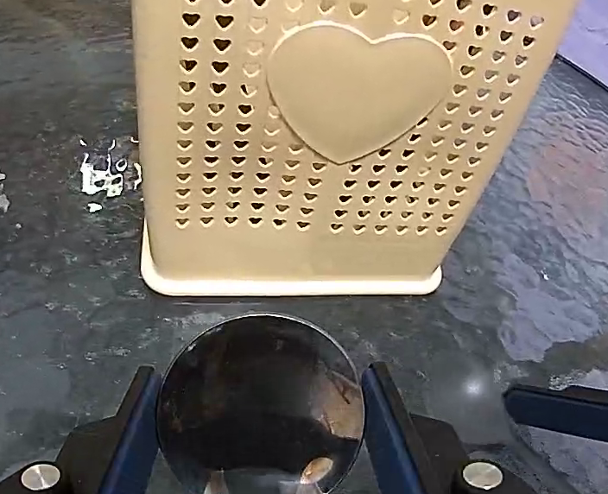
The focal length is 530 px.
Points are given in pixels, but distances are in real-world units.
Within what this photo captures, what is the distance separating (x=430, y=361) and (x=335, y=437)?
0.376 feet

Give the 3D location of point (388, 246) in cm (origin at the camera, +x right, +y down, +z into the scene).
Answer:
(3.4, 0.0, 21.1)

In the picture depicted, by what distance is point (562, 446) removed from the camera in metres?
0.194

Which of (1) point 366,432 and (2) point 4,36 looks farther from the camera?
(2) point 4,36

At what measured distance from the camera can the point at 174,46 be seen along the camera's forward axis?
5.25 inches

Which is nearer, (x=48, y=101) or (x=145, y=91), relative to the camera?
(x=145, y=91)

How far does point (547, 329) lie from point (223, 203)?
0.168 metres

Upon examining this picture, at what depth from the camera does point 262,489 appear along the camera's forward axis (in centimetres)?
10.5

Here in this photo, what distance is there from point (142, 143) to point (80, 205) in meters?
0.098

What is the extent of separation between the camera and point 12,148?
26.2cm

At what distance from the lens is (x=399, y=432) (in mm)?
93

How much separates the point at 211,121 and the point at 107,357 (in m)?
0.098

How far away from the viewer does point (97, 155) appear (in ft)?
0.880

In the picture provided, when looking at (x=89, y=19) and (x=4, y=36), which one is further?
(x=89, y=19)

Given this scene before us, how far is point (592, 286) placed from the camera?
10.53 inches

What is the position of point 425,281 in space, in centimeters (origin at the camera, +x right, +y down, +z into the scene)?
(5.5, 1.6, 23.5)

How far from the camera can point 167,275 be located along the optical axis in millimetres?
208
